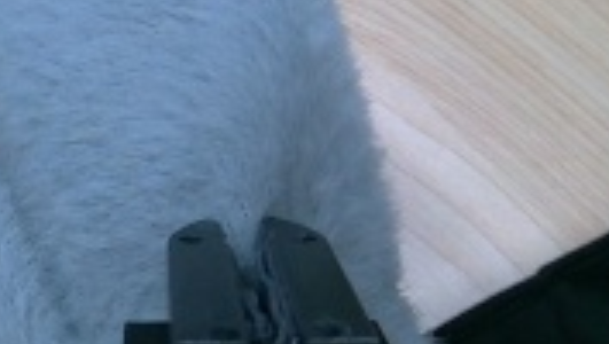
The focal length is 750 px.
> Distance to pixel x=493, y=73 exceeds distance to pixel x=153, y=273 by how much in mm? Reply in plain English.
That's about 136mm.
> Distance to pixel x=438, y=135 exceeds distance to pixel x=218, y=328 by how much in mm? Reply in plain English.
That's about 167mm.
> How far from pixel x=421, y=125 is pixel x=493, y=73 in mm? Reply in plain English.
Looks like 33mm.
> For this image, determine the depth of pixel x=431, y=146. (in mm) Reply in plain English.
243mm, roughly.
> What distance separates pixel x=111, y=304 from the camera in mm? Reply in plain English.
126mm, roughly.
